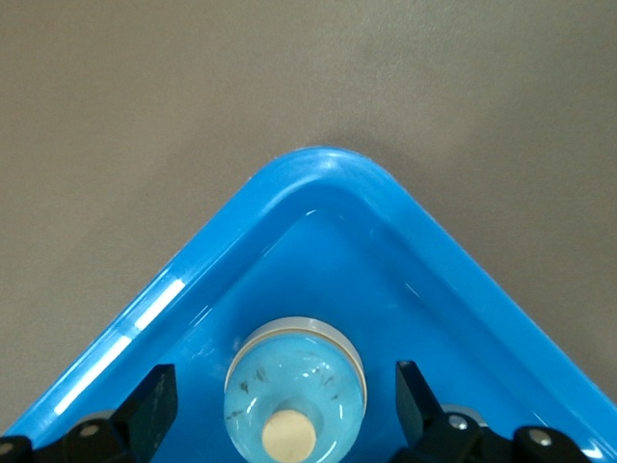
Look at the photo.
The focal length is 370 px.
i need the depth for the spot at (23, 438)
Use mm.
99
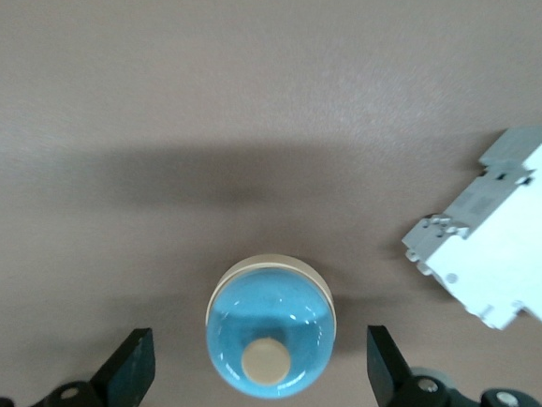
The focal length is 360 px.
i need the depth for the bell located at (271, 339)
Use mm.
146
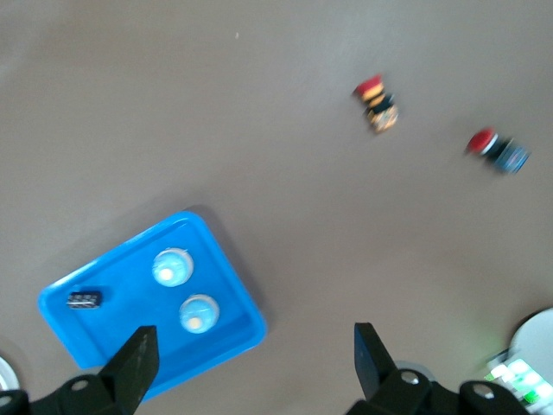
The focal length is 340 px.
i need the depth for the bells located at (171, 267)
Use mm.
541
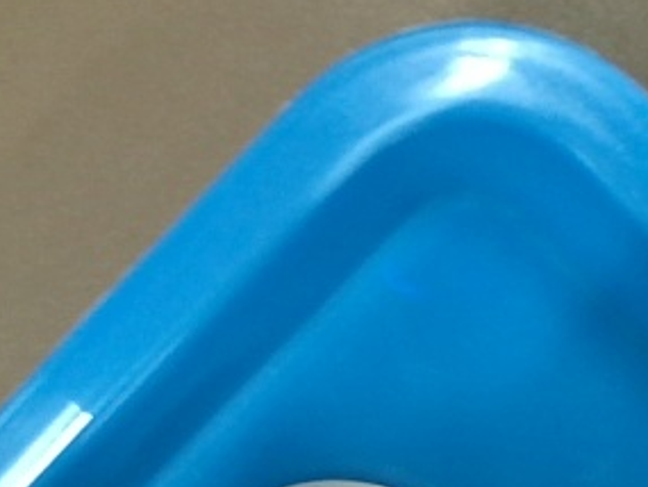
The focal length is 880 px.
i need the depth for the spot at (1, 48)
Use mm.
175
